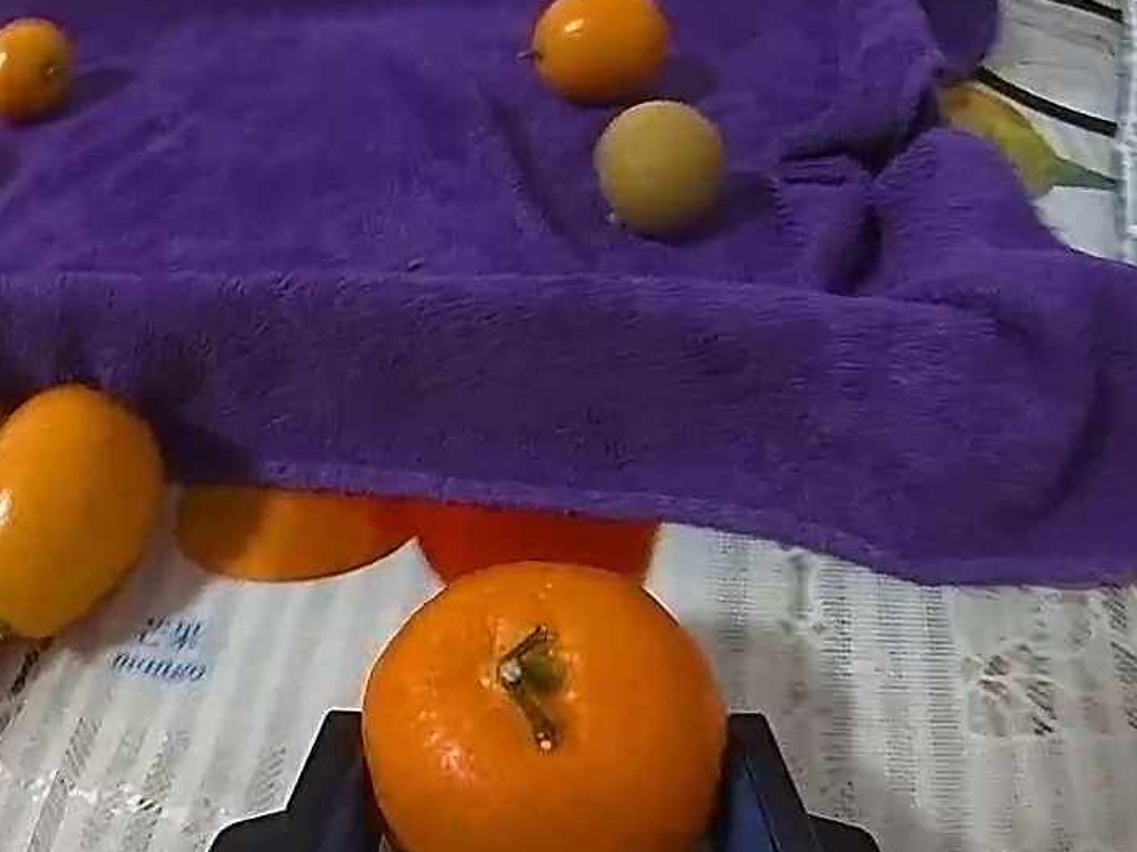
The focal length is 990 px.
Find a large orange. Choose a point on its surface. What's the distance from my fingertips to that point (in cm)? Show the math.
Where the fingertips would meet: at (552, 763), depth ≈ 12.9 cm
Large orange: at (539, 710), depth ≈ 10.2 cm
Ahead = object depth - fingertip depth = 10.2 - 12.9 = -2.7 cm
Right of the fingertips ≈ -0.2 cm
Down from the fingertips ≈ -1.3 cm
Total distance = √(ahead² + right² + down²) = √((-2.7)² + (-0.2)² + (-1.3)²) = 3.0 cm
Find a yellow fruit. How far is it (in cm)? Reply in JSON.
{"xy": [67, 478], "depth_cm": 13.8}
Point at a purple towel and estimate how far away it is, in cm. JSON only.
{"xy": [307, 219], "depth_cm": 21.3}
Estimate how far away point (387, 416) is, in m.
0.152
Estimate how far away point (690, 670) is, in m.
0.109
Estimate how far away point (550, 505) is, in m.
0.156
